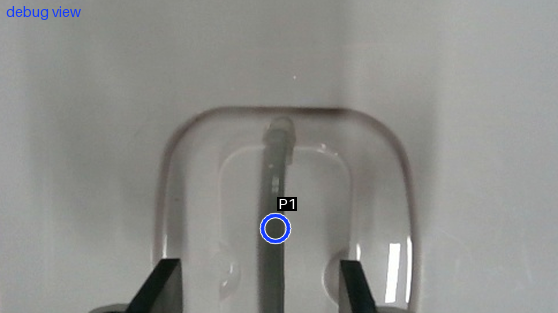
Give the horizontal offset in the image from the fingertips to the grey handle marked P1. right: 0.2 inches
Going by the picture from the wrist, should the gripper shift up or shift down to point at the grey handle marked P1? up
